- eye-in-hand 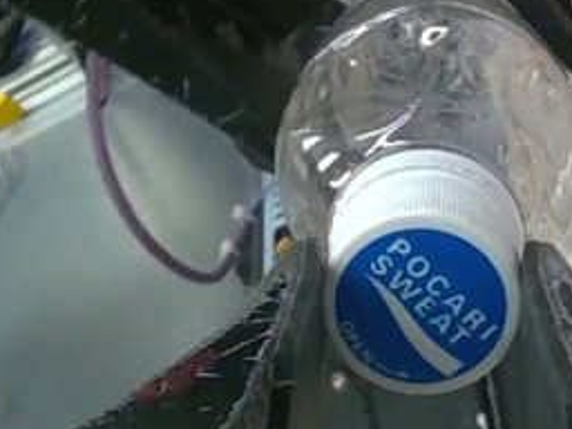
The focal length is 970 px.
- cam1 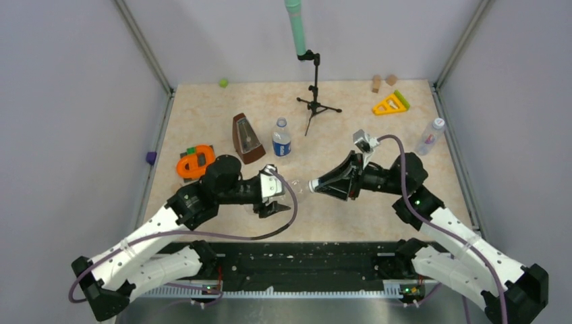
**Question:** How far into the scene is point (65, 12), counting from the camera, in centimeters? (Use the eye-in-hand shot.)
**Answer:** 22.3 cm

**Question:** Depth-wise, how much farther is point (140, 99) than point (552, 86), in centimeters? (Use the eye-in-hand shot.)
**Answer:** 65.9 cm

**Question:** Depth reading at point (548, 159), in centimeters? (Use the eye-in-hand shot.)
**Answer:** 18.7 cm

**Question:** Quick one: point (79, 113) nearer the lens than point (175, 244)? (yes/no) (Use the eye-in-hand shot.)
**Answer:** no

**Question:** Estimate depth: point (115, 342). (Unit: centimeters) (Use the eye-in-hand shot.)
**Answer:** 66.6 cm

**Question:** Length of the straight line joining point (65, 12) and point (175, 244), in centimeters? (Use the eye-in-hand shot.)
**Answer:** 47.7 cm

